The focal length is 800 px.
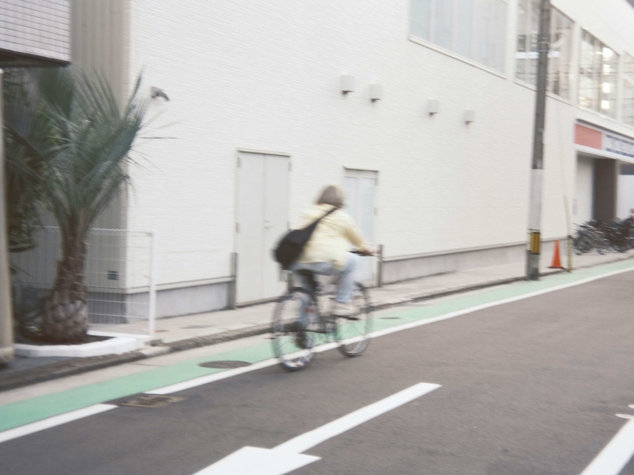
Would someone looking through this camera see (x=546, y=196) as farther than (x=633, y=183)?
No

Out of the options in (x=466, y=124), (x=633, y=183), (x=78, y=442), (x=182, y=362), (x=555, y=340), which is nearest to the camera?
(x=78, y=442)

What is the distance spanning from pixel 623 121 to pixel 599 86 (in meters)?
4.57

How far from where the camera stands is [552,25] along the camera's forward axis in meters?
27.0

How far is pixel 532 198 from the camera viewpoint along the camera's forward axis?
61.0 feet

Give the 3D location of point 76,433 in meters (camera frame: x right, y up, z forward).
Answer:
(-1.66, -1.36, 5.51)

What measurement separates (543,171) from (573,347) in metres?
11.5

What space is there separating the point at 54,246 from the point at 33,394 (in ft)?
11.9

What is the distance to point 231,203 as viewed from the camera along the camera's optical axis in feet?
39.5

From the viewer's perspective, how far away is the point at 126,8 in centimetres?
1019

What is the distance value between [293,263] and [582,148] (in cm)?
2524

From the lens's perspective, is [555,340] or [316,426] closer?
[316,426]

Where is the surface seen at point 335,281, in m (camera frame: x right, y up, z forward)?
(0.19, -0.45, 8.17)

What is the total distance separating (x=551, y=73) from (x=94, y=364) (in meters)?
23.3

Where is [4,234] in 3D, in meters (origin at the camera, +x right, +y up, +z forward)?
(-2.86, 0.02, 7.31)

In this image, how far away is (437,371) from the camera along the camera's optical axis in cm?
773

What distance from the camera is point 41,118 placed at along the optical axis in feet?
26.6

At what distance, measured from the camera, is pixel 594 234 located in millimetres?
29184

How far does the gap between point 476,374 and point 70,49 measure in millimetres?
6658

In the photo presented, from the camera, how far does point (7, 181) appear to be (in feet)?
27.4

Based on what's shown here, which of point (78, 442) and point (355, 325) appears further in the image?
point (355, 325)

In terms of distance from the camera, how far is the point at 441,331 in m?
10.3

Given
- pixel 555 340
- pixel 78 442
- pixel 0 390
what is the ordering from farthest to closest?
1. pixel 555 340
2. pixel 0 390
3. pixel 78 442
